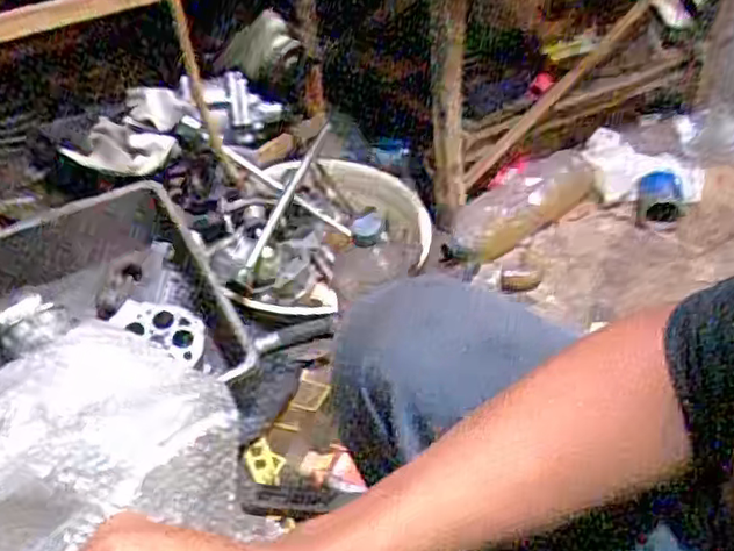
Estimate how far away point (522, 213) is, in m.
1.280
